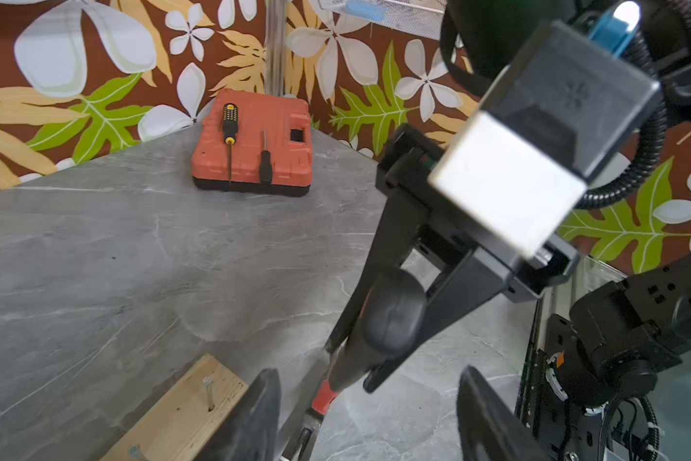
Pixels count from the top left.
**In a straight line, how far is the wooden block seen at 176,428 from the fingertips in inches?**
10.7

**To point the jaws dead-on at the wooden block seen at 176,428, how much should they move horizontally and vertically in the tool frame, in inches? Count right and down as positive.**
[-6.3, 7.6]

